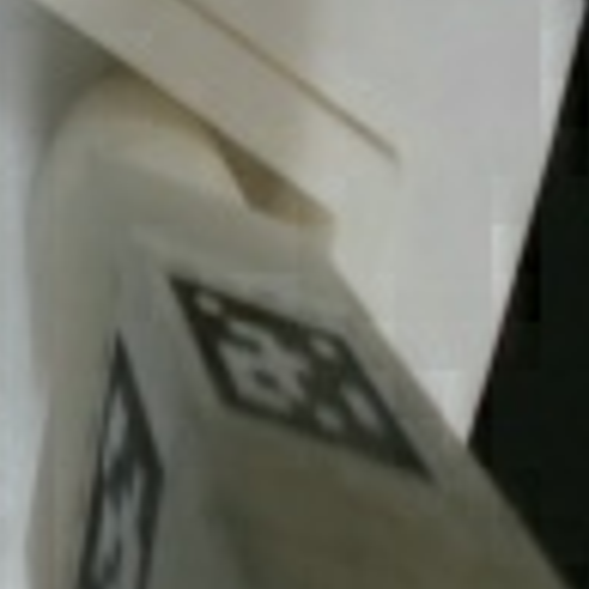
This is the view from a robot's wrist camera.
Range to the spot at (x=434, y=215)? I'd say 0.135 m.
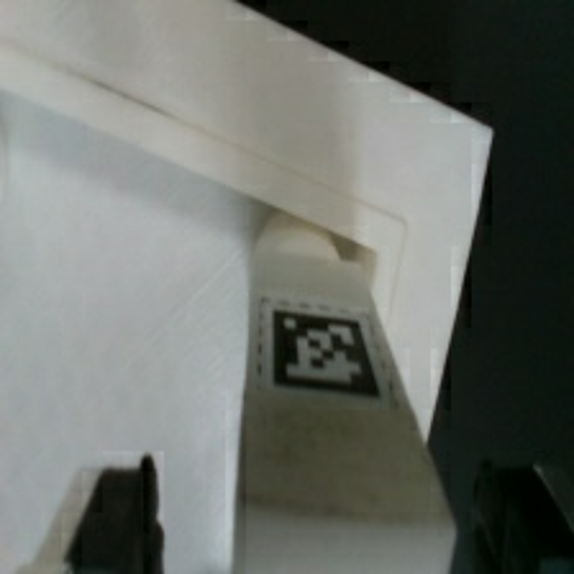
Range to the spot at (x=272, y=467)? I'd say 0.061 m.
